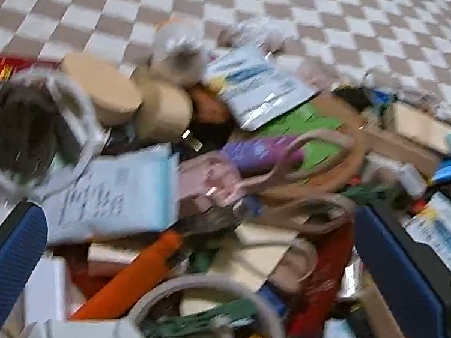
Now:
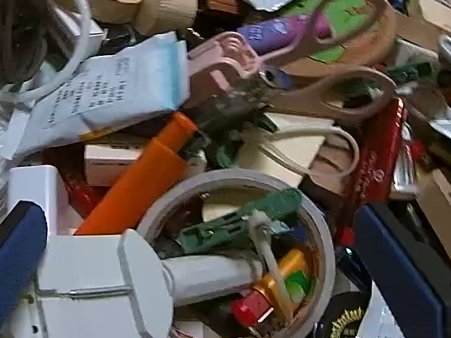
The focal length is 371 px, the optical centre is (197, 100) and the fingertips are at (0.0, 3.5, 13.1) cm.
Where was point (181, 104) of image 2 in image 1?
[169, 226]
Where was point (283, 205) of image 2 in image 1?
[243, 310]
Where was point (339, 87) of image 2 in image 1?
[303, 208]
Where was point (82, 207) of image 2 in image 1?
[83, 289]
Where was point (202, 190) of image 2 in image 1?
[182, 288]
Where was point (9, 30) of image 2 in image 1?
[25, 134]
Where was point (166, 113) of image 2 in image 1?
[157, 232]
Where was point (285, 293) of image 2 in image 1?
out of view
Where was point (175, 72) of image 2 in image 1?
[166, 193]
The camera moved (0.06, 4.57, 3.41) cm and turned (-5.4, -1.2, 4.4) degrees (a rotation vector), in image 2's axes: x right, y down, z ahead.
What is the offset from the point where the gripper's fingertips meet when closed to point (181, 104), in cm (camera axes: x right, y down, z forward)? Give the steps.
In image 1: (169, 226)
Lens distortion: small
Corrected for the turn = (169, 226) rotated by (5.4, 1.2, -4.4) degrees = (186, 189)
Shift in y = 189 - 104 = 85 px
Pixels from centre = 189 - 100 = 89 px
Depth = (focal length * move down - pixels from centre * move ahead) / shift = (371 * 4.57 - 89 * 3.41) / 85 = (1695.47 - 303.49) / 85 = 1391.98 / 85 = 16.4 cm
Right of the camera = (x - centre x) * depth / focal length = (181 - 197) * 16.4 / 371 = -0.7 cm
Down from the camera = (y - centre y) * depth / focal length = (104 - 100) * 16.4 / 371 = 0.2 cm
From the fingertips = (right, down, depth) - fingertips = (-0.7, 0.2, 16.4) - (0.0, 3.5, 13.1) = (-0.7, -3.3, 3.3) cm
Between the fingers? no
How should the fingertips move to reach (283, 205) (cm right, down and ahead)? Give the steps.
In image 1: (243, 310)
Lens distortion: too large to triangulate
Estimated depth ~ 13.6 cm
Right of the camera ~ 3.3 cm
Down from the camera ~ 4.1 cm
From the fingertips = (right, down, depth) - fingertips = (3.3, 4.1, 13.6) - (0.0, 3.5, 13.1) = (3.3, 0.6, 0.5) cm
Between the fingers? maybe
